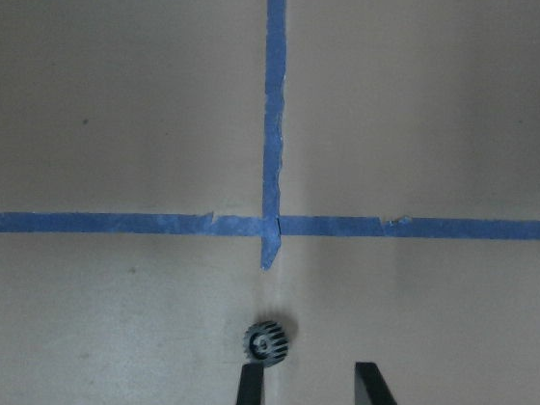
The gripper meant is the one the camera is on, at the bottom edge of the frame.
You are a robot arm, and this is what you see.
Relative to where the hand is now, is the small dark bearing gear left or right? Left
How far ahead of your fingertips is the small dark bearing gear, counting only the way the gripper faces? 0.069 metres
